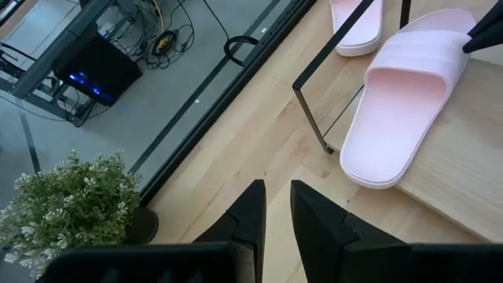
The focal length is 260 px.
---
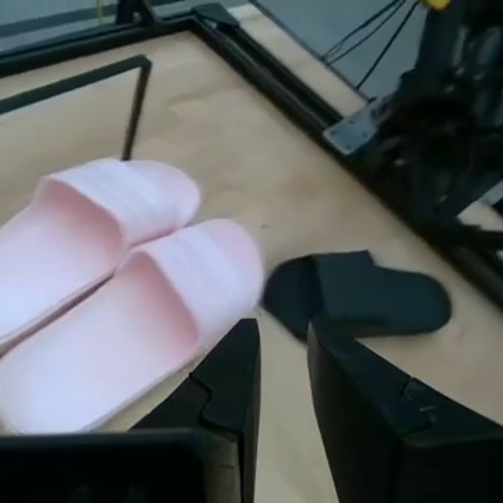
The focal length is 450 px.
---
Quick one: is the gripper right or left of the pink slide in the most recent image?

Right

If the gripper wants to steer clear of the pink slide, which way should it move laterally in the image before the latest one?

Left

